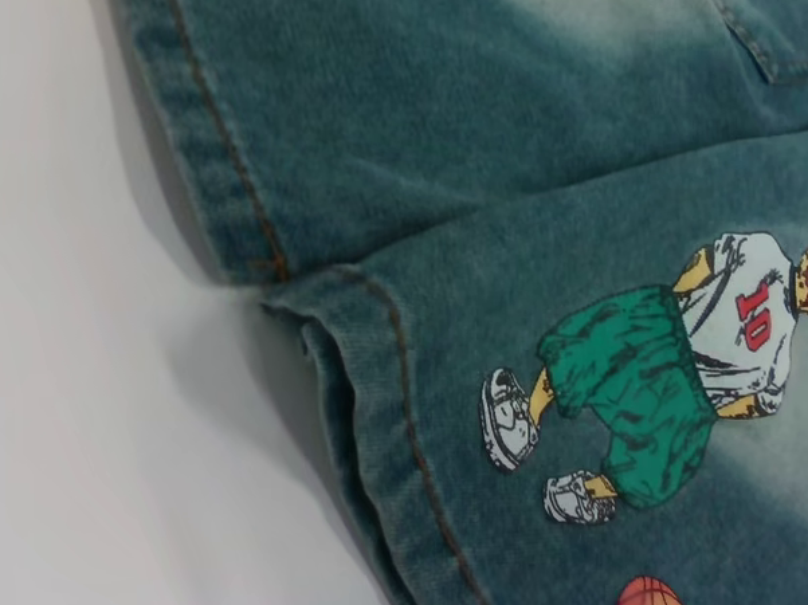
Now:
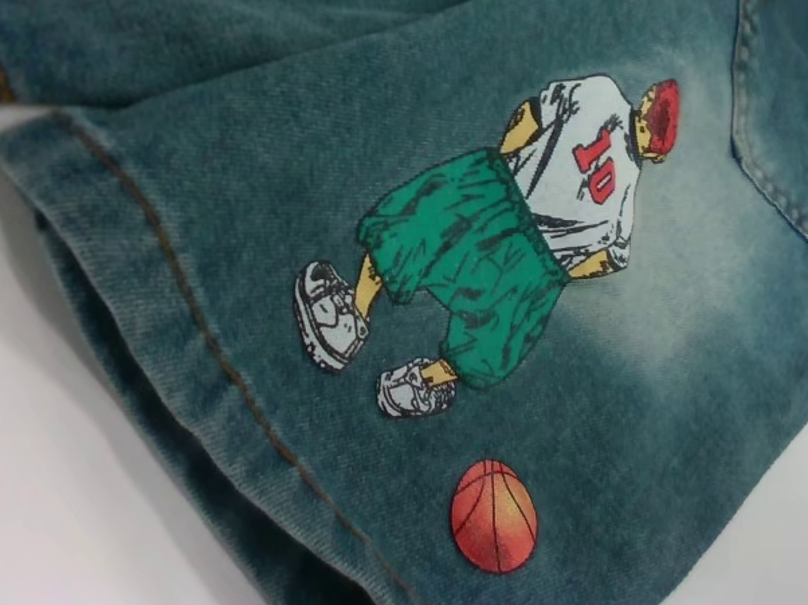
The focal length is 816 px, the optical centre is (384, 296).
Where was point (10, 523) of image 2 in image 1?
out of view
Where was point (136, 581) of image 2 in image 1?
out of view
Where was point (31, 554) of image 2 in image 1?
out of view
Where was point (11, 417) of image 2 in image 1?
[268, 532]
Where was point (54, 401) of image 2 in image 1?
[302, 519]
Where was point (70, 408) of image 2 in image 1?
[314, 527]
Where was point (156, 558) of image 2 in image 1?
out of view
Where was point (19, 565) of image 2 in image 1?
out of view
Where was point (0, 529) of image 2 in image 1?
out of view
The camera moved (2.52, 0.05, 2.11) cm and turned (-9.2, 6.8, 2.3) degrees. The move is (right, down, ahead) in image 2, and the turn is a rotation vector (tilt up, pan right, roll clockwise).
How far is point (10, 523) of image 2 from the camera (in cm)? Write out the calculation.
Same point in image 1: out of view, so can't triangulate
Depth by eye: about 14.6 cm
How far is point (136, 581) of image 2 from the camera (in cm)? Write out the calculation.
Same point in image 1: out of view, so can't triangulate
Depth by eye: about 15.5 cm
